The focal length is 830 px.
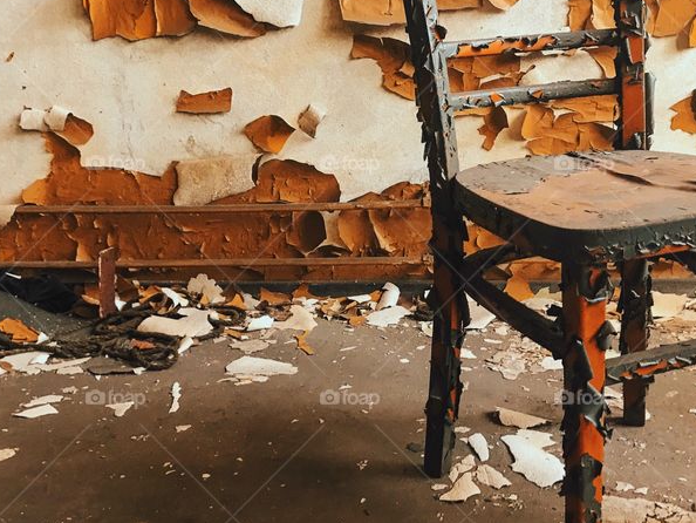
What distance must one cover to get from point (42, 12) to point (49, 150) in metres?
0.41

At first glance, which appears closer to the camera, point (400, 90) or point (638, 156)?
point (638, 156)

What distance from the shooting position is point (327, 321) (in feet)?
8.27

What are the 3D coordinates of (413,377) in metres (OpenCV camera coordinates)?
(0.17, 0.30, 2.16)

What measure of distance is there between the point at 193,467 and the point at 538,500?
2.25 ft

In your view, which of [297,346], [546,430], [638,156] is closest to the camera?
[638,156]

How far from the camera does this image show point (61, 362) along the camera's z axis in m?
2.24

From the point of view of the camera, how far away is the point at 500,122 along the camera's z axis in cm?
255

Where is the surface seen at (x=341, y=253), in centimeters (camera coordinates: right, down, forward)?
(-2, -2, 266)

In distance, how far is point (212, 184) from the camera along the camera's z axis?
256 cm

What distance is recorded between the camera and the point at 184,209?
256 centimetres

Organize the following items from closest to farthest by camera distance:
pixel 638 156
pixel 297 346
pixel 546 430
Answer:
pixel 638 156
pixel 546 430
pixel 297 346

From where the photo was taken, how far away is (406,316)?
2.55 metres

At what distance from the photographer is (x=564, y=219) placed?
1167 millimetres

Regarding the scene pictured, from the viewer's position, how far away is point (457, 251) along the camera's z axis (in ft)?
5.03

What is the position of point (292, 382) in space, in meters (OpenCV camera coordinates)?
(-0.14, 0.31, 2.12)

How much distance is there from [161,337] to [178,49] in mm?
851

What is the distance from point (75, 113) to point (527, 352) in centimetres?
150

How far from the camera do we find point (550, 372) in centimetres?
216

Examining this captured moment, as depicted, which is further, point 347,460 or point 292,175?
point 292,175

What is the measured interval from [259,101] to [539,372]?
1.13 metres

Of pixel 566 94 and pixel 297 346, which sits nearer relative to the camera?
pixel 566 94

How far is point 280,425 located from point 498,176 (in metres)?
0.79
